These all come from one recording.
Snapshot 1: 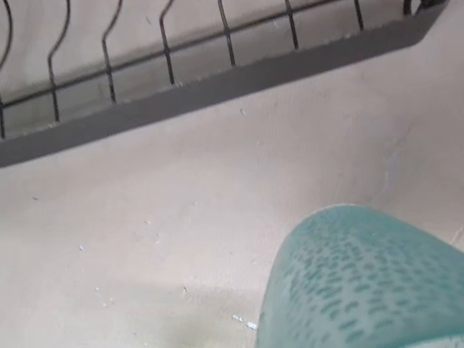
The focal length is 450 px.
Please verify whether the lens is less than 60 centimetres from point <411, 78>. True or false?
true
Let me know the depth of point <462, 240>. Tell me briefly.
Around 25.1 centimetres.
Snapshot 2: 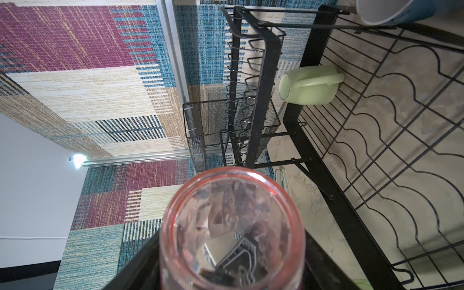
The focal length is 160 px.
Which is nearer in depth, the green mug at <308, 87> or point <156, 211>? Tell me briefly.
Going with the green mug at <308, 87>.
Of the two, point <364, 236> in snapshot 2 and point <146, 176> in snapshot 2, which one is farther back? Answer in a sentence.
That's point <146, 176> in snapshot 2.
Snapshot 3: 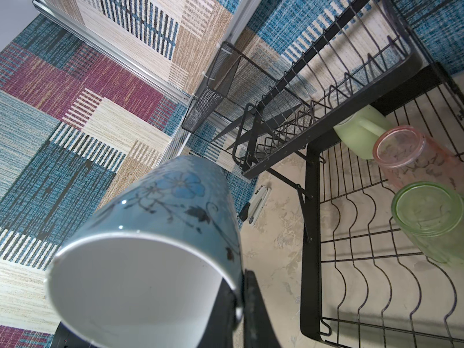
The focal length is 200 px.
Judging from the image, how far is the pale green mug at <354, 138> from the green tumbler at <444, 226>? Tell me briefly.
Straight line: 20.6 centimetres.
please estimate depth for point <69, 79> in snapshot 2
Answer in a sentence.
The camera is 44.8 centimetres from point <69, 79> in snapshot 2.
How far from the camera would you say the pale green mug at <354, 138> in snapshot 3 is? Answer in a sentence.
It's about 37.1 centimetres away.
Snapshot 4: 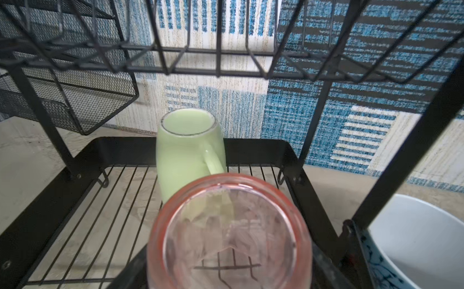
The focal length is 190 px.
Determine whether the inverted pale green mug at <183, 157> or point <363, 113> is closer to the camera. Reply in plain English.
The inverted pale green mug at <183, 157>, by the look of it.
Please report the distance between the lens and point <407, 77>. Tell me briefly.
Maybe 26.9 centimetres.
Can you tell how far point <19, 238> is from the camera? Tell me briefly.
Depth: 15.6 centimetres.
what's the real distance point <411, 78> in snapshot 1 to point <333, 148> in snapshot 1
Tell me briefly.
roughly 5.8 centimetres
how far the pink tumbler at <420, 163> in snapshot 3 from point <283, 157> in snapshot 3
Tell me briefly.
18.3 centimetres or so.
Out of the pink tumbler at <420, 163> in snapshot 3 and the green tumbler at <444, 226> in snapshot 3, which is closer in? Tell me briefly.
Looks like the green tumbler.
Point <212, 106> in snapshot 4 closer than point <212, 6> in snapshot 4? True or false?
false
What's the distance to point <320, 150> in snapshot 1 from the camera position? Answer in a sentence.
The camera is 26.6 centimetres from point <320, 150> in snapshot 1.
